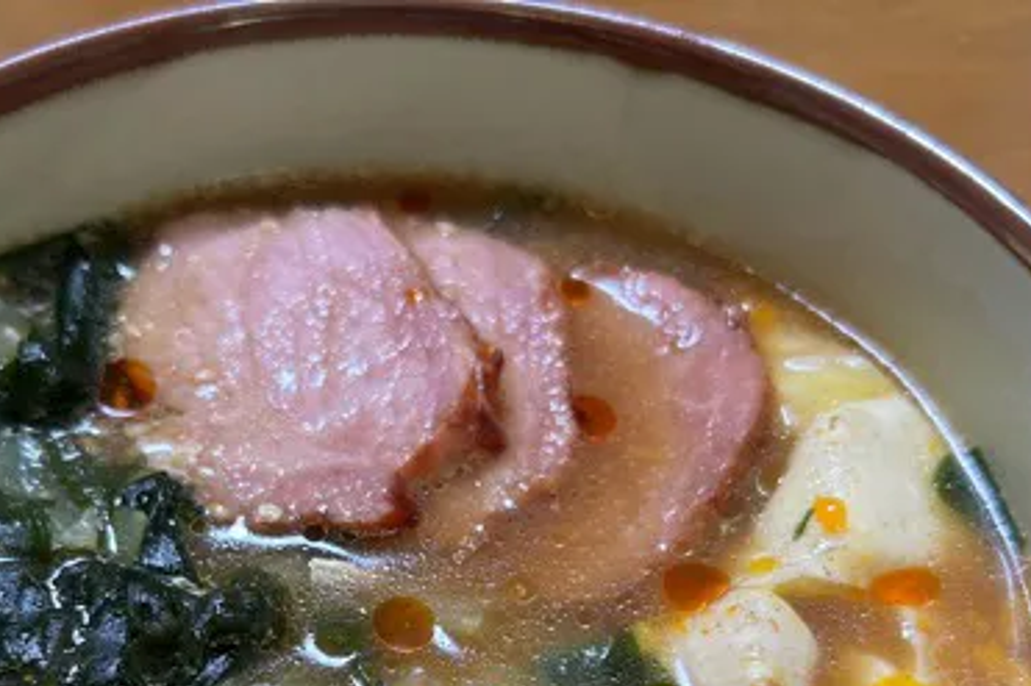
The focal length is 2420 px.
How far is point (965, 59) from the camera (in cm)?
37.5
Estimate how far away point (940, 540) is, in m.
0.301
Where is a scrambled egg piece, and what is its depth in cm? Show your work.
Location: (860, 490)
Opposite edges: (782, 584), (924, 417)
Size in pixels = sqrt((924 - 782)^2 + (584 - 417)^2) = 219 px
Physical size: about 2.7 cm
Depth = focal length * physical size / size in pixels = 2420 * 2.7 / 219 = 29.8 cm
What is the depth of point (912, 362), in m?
0.315
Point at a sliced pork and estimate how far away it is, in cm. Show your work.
Location: (307, 367)
Opposite edges: (140, 273), (496, 448)
Size in pixels = sqrt((496 - 140)^2 + (448 - 273)^2) = 397 px
Physical size: about 5.1 cm
Depth = focal length * physical size / size in pixels = 2420 * 5.1 / 397 = 31.1 cm
